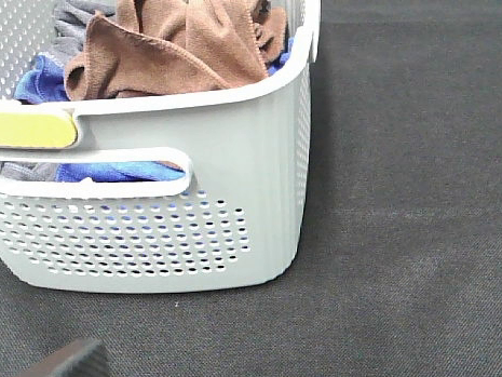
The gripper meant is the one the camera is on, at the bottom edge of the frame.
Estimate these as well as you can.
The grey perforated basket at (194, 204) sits 22.7 centimetres from the gripper's fingertips.
